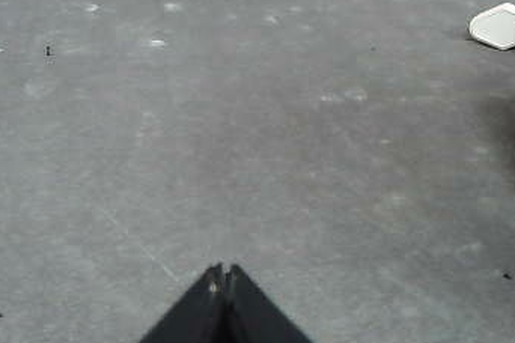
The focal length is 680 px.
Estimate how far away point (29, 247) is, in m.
0.31
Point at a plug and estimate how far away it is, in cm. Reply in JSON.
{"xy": [494, 27], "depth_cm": 51.4}
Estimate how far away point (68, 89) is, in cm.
43.2
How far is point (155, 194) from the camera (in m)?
0.34
